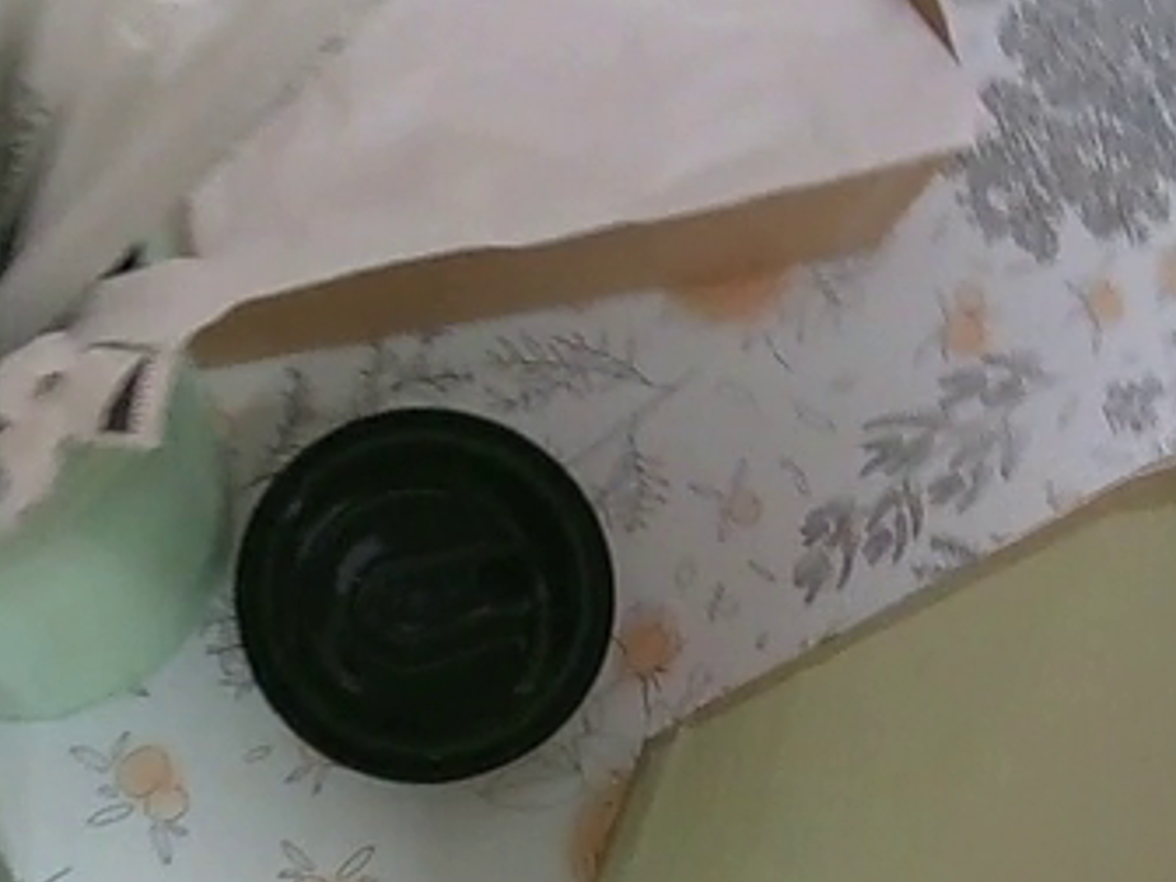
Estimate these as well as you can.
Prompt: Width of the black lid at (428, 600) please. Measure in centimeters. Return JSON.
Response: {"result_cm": 8.9}

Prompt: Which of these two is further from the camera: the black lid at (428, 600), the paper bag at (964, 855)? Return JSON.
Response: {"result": "black lid"}

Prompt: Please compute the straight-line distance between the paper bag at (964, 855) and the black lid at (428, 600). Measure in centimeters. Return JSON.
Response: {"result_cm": 20.8}

